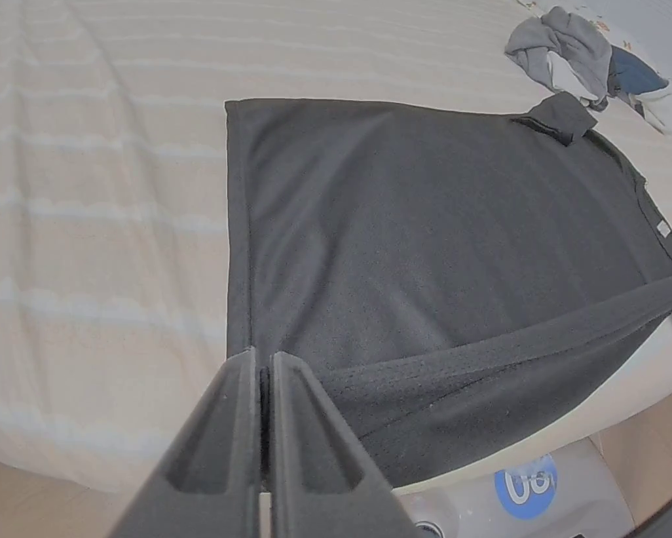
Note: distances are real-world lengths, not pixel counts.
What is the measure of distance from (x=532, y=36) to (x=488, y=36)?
114 mm

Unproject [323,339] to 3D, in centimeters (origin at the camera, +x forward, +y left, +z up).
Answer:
(21.4, 0.7, -4.4)

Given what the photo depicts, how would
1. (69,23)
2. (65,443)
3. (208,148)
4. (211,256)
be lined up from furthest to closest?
(69,23), (208,148), (211,256), (65,443)

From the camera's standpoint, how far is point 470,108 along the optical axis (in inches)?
16.53

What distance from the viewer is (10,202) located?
0.186 m

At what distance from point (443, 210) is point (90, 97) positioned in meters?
0.368

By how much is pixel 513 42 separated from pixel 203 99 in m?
0.644

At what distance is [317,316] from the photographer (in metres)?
0.220

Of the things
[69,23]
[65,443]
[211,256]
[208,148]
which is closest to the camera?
[65,443]

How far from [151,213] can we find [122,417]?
0.140m

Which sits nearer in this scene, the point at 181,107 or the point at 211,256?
the point at 211,256

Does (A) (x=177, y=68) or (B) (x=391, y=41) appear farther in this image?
(B) (x=391, y=41)

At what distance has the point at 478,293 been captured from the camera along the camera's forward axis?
26.1 centimetres

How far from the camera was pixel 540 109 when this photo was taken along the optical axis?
455 millimetres

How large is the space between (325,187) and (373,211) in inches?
1.74

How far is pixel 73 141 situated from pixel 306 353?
0.270 meters

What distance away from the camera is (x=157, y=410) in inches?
6.79

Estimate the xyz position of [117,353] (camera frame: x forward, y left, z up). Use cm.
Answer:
(17.7, 12.5, -5.6)

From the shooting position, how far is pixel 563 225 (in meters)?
0.335

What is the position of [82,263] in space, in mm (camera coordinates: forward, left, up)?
(192, 170, -4)

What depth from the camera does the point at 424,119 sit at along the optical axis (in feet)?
1.192

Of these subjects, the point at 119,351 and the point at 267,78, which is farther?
the point at 267,78

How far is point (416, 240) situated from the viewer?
0.272 m
